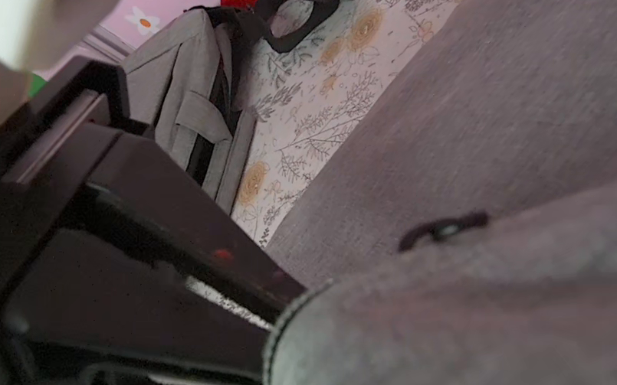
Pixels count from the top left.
Input: Let me know whether the surface at (212, 57) is farther from the camera than 18 inches.
Output: Yes
Input: camera-to-surface at (326, 58) minus camera-to-surface at (443, 1)? Reply in plain English.
Output: The gap is 4.0 inches.
Input: Can you tell me whether the surface at (343, 42) or the surface at (179, 363) is closer to the camera? Reply in plain English.
Output: Pretty sure it's the surface at (179, 363).
Input: Depth estimate for the surface at (326, 35), please. Reply in plain English.
Output: Roughly 20.3 inches from the viewpoint.
Input: Depth to the surface at (56, 327), please. Reply in plain English.
Output: Roughly 3.5 inches.
Input: How distant is the surface at (443, 1) from the surface at (343, 42)? Reply in plain English.
Output: I'd say 4.4 inches.
